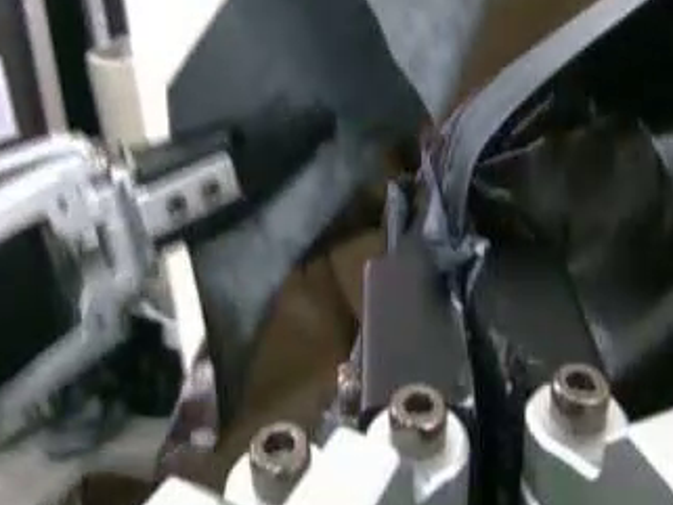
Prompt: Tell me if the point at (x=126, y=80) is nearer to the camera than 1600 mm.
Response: yes

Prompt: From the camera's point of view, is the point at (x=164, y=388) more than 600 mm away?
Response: yes

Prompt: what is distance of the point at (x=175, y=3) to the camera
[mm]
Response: around 781 mm

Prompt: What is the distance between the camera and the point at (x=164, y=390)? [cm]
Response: around 132.2 cm

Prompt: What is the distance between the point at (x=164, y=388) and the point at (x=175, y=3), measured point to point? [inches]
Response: around 27.4 in

